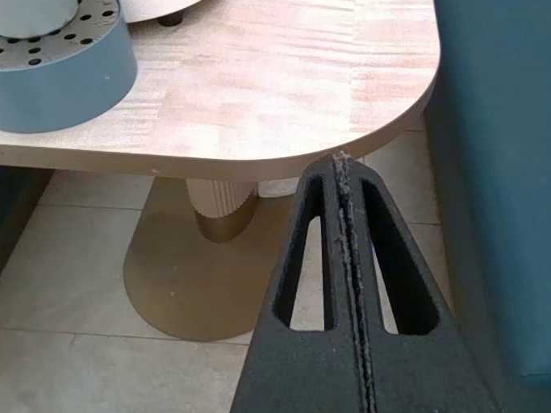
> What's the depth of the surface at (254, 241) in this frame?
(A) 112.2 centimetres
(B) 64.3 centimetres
(A) 112.2 centimetres
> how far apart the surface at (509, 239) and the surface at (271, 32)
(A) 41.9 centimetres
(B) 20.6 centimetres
(A) 41.9 centimetres
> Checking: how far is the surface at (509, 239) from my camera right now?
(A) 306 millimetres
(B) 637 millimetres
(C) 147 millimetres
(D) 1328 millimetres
(B) 637 millimetres
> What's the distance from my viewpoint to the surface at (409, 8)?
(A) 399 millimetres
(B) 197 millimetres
(A) 399 millimetres
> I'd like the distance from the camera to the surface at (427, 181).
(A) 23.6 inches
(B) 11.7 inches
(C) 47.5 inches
(C) 47.5 inches
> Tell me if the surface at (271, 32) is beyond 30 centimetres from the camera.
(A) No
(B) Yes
(B) Yes
